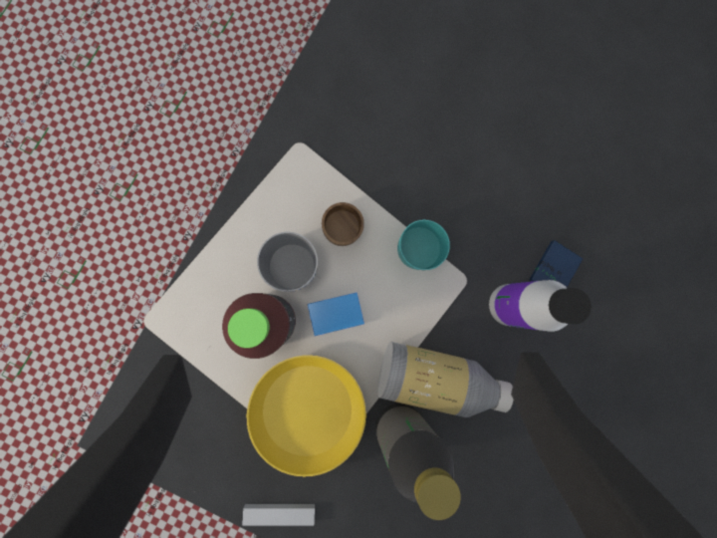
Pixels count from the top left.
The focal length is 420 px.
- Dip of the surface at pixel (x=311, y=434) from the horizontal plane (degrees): 0 deg
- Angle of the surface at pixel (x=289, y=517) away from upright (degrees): 90 deg
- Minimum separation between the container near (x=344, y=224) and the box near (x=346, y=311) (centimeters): 5.1cm
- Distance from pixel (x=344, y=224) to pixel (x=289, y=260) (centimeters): 7.1cm
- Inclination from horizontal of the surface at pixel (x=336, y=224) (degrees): 0 deg
